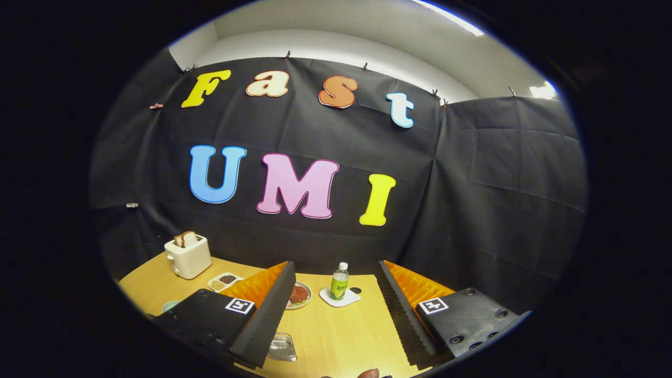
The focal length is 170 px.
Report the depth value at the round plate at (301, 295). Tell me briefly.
I'd estimate 21 inches.
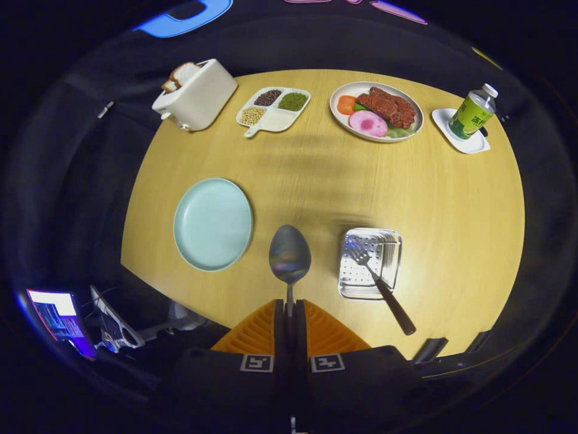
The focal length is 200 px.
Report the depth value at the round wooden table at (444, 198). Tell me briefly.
I'd estimate 11 inches.
